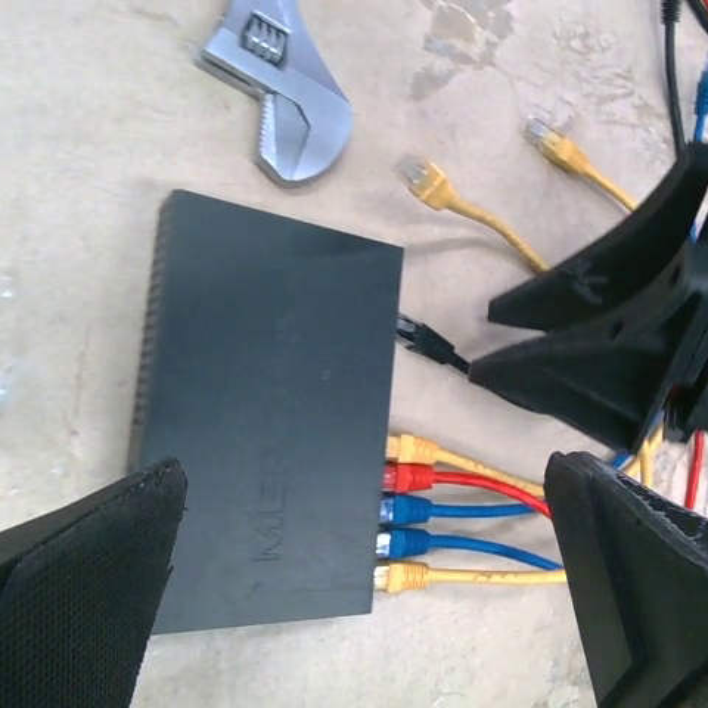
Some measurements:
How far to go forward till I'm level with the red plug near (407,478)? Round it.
3 inches.
